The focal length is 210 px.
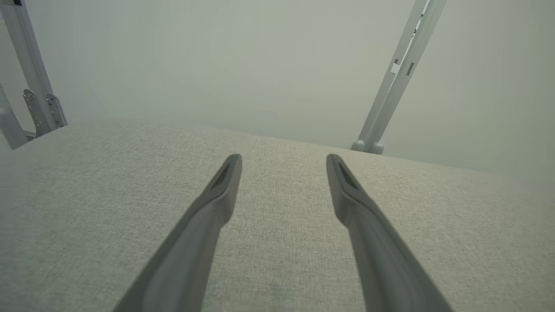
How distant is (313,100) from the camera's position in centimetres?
63.0

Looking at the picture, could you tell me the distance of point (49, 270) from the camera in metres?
0.139

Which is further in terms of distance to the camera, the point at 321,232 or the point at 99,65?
the point at 99,65

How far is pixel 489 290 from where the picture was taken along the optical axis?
177 mm

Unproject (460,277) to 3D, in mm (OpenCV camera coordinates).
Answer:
(166, 118, 184)

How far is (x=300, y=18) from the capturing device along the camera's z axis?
1.683 ft

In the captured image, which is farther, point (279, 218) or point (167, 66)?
point (167, 66)

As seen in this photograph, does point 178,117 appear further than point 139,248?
Yes

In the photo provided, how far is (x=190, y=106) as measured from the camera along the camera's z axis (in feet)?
2.097

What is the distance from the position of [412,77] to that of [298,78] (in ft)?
1.079

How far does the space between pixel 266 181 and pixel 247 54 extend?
42.9cm

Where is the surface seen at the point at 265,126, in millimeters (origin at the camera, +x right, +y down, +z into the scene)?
(-42, -73, 673)

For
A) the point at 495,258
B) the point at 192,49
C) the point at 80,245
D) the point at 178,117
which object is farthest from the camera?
the point at 178,117

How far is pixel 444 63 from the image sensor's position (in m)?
0.571

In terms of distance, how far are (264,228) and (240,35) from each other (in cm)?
50.6

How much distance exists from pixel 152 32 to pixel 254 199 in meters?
0.553

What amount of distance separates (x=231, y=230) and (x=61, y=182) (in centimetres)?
18.7

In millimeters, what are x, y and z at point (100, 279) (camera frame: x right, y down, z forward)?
(-125, 92, 141)

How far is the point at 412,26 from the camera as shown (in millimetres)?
521

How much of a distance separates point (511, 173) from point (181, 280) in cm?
115.9

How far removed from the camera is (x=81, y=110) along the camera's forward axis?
647 mm

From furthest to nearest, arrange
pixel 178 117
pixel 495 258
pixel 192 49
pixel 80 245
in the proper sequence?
pixel 178 117
pixel 192 49
pixel 495 258
pixel 80 245

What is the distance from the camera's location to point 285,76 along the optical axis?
1.937 feet
